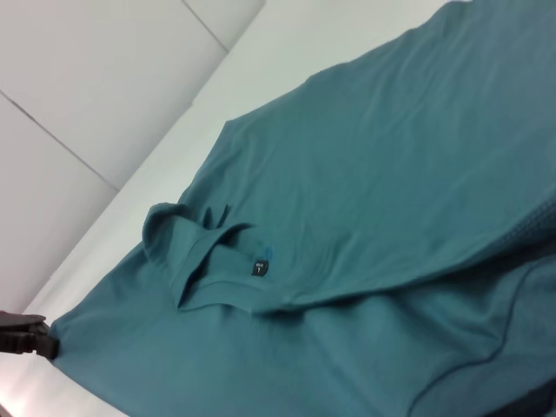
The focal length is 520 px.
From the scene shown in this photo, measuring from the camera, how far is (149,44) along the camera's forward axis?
1.07m

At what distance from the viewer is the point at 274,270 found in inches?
16.06

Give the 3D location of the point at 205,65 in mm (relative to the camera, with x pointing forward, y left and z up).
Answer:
(1151, 168, 318)

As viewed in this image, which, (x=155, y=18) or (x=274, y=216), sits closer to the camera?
(x=274, y=216)

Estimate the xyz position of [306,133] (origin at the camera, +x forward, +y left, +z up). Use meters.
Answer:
(0.549, -0.024, 0.082)

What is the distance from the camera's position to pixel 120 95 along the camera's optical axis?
1028 millimetres

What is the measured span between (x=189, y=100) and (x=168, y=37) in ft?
0.43

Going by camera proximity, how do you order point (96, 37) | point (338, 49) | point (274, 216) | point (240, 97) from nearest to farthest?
point (274, 216), point (338, 49), point (240, 97), point (96, 37)

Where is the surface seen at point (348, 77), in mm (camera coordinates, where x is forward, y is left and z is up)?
(567, -71, 144)

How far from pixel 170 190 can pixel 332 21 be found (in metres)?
0.34

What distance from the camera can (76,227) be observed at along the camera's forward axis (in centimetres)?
96.6

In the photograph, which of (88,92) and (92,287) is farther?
(88,92)

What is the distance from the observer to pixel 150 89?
42.08 inches

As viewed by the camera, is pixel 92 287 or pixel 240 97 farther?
pixel 240 97

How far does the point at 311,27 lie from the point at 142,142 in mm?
421

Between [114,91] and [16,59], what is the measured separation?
17.3 centimetres

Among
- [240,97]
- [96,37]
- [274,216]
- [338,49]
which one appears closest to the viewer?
[274,216]

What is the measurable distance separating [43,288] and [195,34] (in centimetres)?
60.6

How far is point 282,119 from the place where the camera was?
61.6 centimetres

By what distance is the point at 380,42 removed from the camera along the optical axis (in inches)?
23.07

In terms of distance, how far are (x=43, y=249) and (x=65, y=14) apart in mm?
429

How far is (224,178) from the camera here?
0.62 m

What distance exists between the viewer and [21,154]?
910 millimetres
